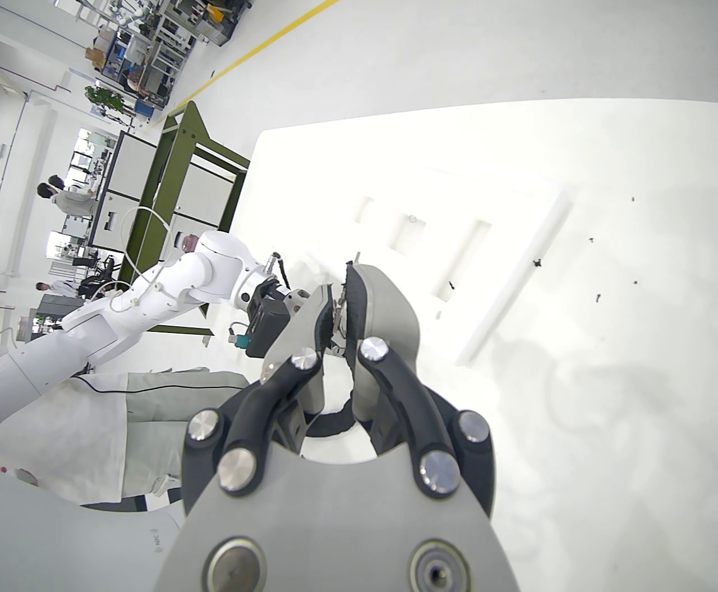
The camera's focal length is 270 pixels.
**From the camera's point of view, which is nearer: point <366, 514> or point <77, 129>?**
Point <366, 514>

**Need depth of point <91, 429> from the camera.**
About 66.8 centimetres

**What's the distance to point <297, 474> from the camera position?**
About 5.8 centimetres

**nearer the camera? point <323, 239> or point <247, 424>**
Point <247, 424>

